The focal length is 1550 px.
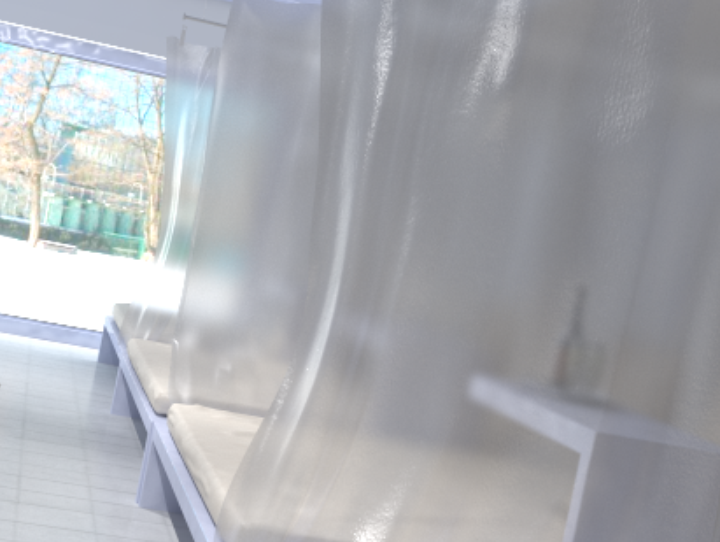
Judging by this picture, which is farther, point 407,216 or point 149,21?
point 149,21

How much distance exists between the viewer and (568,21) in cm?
344

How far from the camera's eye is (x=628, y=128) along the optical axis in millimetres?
3462

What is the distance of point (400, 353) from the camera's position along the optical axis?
3.43 meters

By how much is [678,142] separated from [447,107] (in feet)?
1.73

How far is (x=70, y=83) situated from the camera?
12.1 m

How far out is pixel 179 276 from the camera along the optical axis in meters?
7.73

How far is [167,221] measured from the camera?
25.4ft

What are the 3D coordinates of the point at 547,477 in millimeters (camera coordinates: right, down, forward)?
(425, 468, 3492)

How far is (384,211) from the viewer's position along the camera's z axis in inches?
133

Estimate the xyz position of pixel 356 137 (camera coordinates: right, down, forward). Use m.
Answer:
(-0.01, -0.28, 3.35)

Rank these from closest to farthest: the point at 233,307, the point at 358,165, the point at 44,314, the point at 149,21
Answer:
the point at 358,165 < the point at 233,307 < the point at 149,21 < the point at 44,314

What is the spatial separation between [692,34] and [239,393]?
8.54 ft

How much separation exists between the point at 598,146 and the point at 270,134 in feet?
7.37

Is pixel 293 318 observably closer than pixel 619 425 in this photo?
No

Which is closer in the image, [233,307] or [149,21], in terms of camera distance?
[233,307]

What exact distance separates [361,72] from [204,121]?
440cm

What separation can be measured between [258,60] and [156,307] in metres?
2.44

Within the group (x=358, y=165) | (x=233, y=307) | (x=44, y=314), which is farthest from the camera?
(x=44, y=314)

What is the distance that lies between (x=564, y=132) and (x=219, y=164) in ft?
7.35

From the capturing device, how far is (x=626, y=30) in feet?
11.4

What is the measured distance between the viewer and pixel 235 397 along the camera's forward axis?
557cm

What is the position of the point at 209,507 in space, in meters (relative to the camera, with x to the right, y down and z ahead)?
(-0.38, 0.60, 3.96)
